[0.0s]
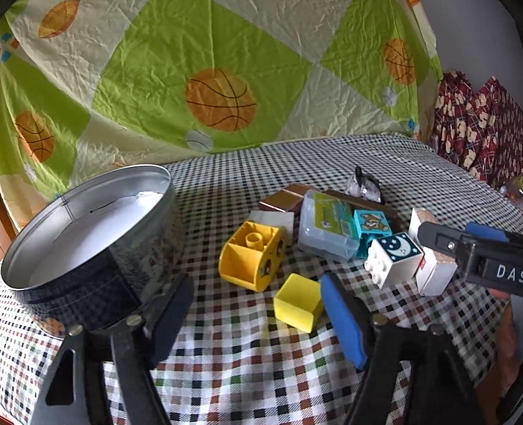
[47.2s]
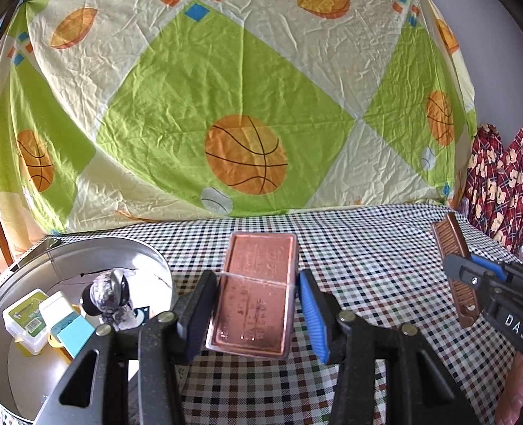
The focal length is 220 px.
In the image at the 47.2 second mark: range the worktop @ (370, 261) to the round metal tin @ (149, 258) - 12 inches.
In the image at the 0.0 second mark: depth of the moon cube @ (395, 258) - 6 inches.
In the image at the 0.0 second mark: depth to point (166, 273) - 7 inches.
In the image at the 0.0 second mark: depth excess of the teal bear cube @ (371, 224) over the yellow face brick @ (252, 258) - 1 inch.
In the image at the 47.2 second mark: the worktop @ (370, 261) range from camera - 11 inches.
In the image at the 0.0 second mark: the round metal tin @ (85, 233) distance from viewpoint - 10 inches.
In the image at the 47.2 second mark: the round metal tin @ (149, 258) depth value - 9 inches.
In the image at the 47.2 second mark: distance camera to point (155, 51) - 11 inches.
